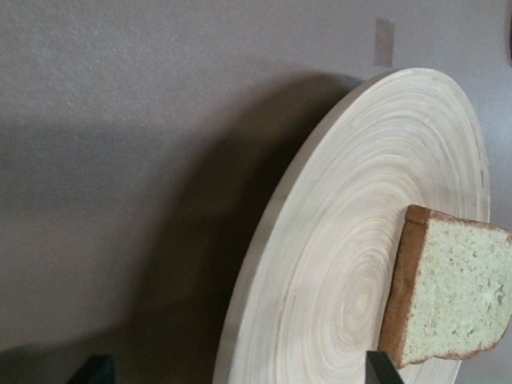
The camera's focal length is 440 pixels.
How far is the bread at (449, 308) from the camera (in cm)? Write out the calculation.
Actual span ~ 11.0 cm
Opposite edges: (440, 357), (468, 220)
Span in pixels = sqrt((468 - 440)**2 + (357 - 220)**2) = 140 px
Depth = focal length * actual span / span in pixels = 440 * 11.0 / 140 = 34.6 cm
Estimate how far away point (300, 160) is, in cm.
18.6
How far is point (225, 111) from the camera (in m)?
0.20
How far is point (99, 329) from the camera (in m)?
0.17
